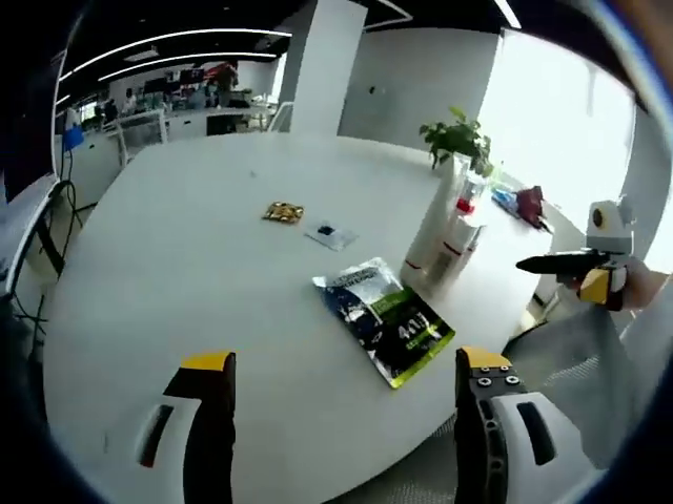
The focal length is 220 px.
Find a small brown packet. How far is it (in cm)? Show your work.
Position in the image: (283, 212)
Endpoints: (267, 209), (302, 215)
Size in pixels = sqrt((302 - 267)^2 + (215 - 209)^2) = 36 px
Real size ≈ 6.4 cm
Distance from the camera = focal length * real size / size in pixels = 220 * 6.4 / 36 = 39.1 cm
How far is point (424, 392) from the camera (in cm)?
18.4
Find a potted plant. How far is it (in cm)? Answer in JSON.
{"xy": [454, 139], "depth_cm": 81.9}
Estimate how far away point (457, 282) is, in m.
0.334
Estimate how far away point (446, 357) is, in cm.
22.0
